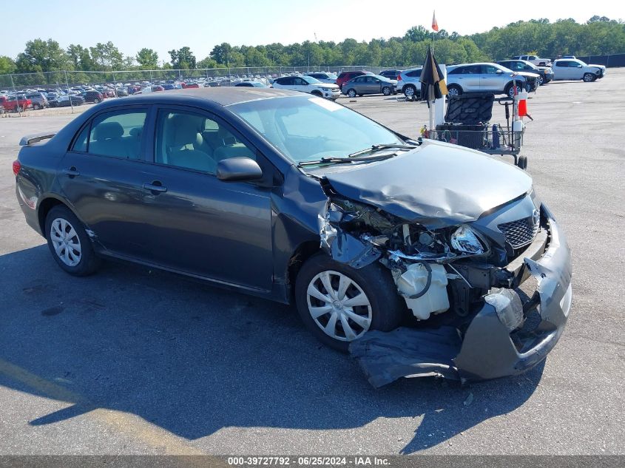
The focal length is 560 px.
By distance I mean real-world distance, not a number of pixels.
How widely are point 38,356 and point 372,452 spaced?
2.69 metres

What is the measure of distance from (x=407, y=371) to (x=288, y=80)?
32.0 metres

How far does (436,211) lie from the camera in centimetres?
353

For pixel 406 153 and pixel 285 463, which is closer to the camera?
pixel 285 463

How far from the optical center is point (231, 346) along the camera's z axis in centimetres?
420

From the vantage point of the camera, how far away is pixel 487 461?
2859mm

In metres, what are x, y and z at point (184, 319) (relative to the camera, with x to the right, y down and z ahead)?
(-1.07, 0.72, 4.68)

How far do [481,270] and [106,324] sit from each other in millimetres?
3059

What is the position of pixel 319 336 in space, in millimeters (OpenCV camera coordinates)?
(54, 746, 4047)

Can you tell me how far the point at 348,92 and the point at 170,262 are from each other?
33568 millimetres

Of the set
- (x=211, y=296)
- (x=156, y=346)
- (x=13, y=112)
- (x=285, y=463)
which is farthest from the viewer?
(x=13, y=112)

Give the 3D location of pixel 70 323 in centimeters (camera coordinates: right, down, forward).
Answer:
(-205, 76, 473)

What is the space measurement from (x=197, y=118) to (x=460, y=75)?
27.5 meters

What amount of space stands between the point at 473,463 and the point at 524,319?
3.27 feet

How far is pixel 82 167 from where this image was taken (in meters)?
5.30

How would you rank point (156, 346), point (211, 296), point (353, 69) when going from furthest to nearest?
point (353, 69), point (211, 296), point (156, 346)

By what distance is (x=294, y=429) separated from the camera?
3211 millimetres

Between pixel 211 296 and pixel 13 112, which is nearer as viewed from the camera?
pixel 211 296

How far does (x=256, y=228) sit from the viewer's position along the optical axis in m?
4.12

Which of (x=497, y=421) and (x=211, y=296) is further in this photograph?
(x=211, y=296)

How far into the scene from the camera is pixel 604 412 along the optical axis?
3182mm

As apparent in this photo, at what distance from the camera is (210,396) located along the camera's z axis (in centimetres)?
357

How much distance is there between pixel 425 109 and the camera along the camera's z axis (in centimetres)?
2330
